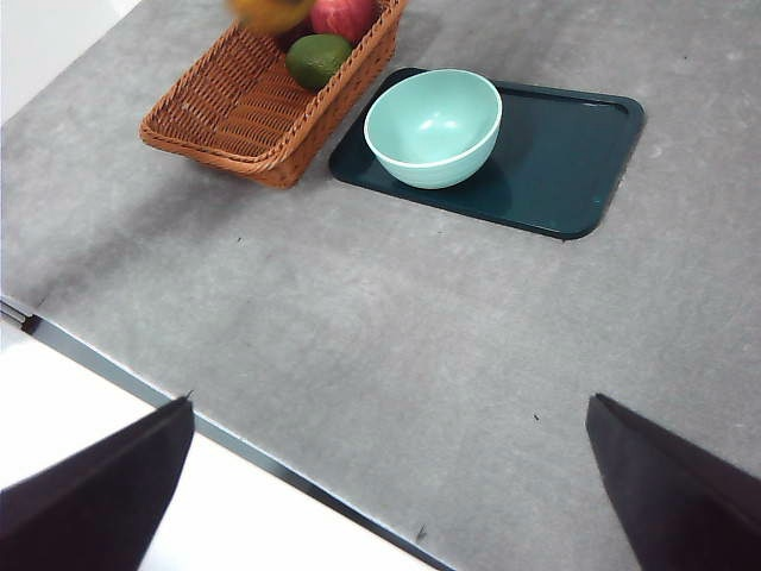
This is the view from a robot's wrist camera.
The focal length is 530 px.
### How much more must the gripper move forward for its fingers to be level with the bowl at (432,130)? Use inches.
Roughly 16.9 inches

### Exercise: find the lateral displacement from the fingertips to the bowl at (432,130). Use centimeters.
Right by 4.0 centimeters

